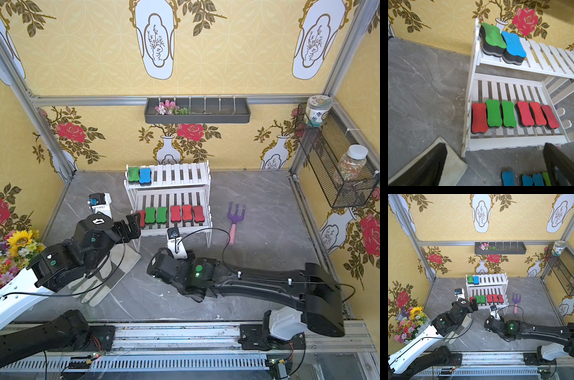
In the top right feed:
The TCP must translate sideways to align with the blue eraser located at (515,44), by 0.041 m to the right.
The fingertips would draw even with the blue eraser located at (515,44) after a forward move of 0.145 m.
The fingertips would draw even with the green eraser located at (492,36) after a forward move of 0.137 m.
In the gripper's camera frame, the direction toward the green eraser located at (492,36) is up.
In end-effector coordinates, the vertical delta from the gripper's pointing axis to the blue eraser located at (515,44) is 0.072 m up.
